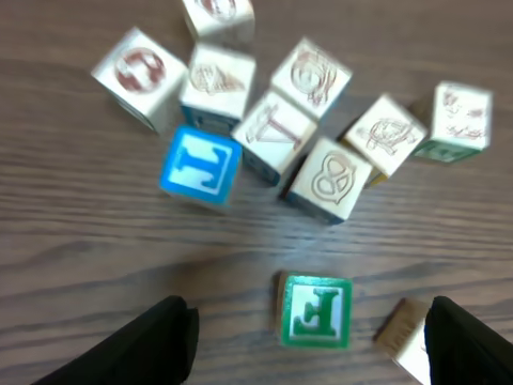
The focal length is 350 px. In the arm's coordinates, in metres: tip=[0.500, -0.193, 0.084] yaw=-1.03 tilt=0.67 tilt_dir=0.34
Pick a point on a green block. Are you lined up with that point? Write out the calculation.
Green block: pixel (315, 311)
Where the gripper would land, going straight down: (275, 294)
Offset right in the picture ≈ 0.017 m
Offset up in the picture ≈ -0.007 m
Picture right, in the arm's axes = (cos(yaw), sin(yaw)) = (cos(-1.03), sin(-1.03)) = (0.515, -0.857)
Picture up, in the arm's axes = (-sin(yaw), cos(yaw)) = (0.857, 0.515)
Move = offset right × picture right + offset up × picture up = 0.017 × (0.515, -0.857) + (-0.007) × (0.857, 0.515) = (0.003, -0.018) m
Goal = tip + move = (0.500, -0.193) + (0.003, -0.018) = (0.503, -0.211) m
Length of the move = √(0.003² + (-0.018)²) = 0.018 m
Lined up (within 0.02 m)? 0.018 < 0.02, so yes
